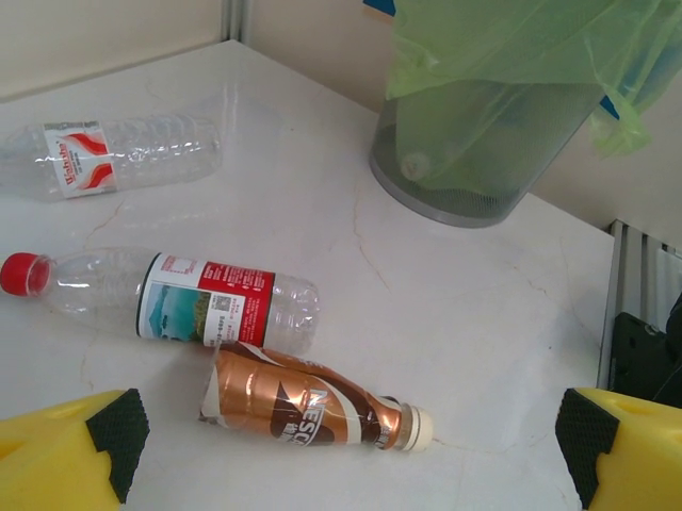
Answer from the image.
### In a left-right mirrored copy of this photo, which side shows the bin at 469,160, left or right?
left

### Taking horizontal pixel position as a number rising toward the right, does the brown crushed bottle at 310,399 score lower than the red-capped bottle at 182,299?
no

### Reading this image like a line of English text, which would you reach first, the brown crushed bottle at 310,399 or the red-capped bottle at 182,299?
the red-capped bottle

